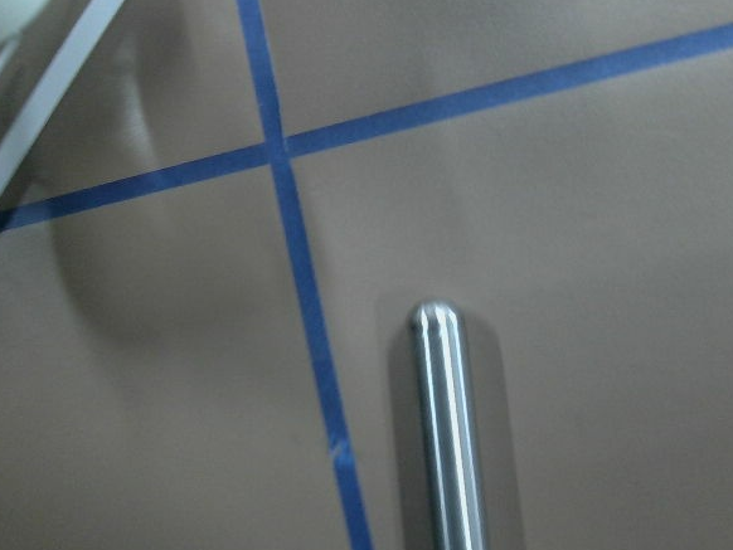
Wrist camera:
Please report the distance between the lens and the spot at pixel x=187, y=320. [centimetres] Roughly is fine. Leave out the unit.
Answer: 27
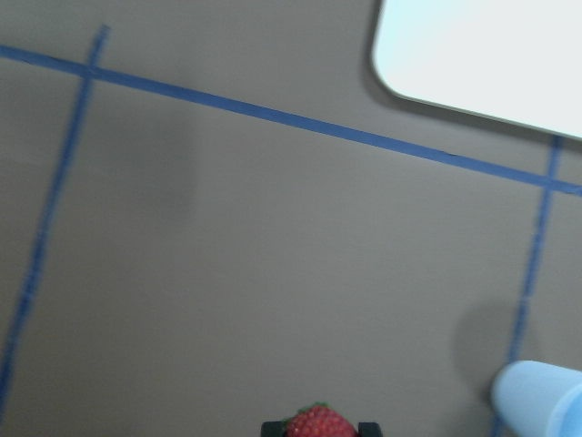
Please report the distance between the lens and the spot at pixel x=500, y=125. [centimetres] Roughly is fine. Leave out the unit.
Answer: 37
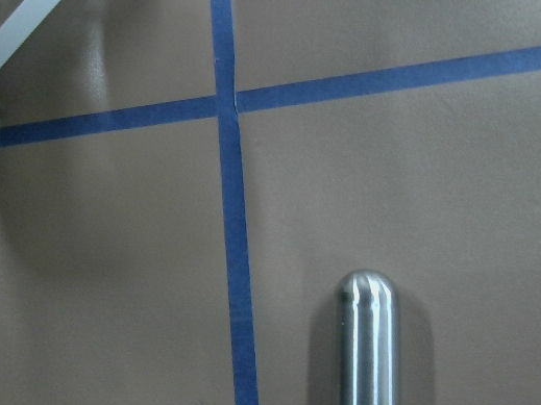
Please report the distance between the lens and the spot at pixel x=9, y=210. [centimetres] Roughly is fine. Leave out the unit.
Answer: 23
